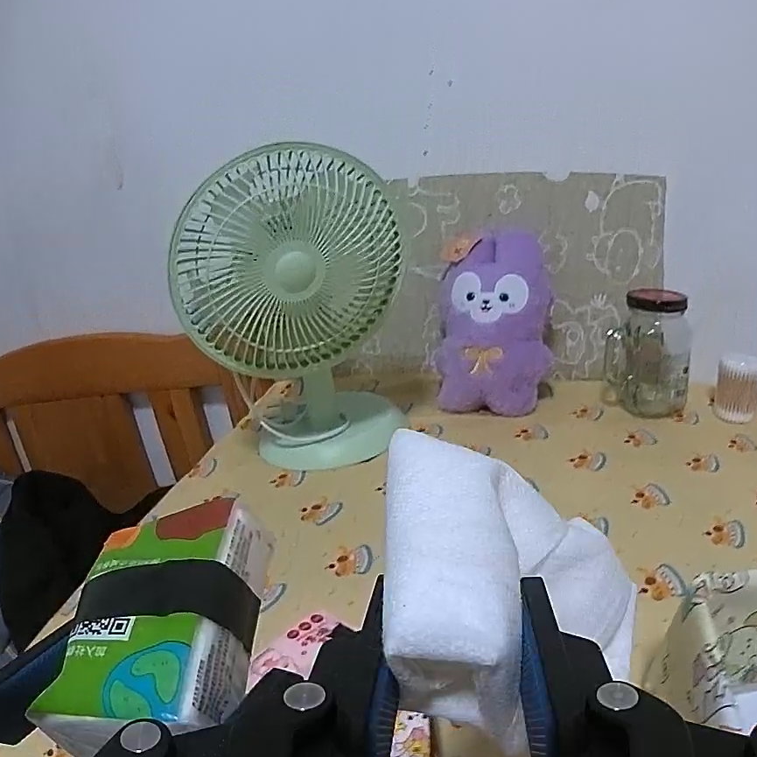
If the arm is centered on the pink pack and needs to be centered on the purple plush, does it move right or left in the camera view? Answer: right
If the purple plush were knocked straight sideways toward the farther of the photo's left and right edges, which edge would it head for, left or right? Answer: left
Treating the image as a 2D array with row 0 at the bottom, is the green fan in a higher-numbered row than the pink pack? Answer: yes
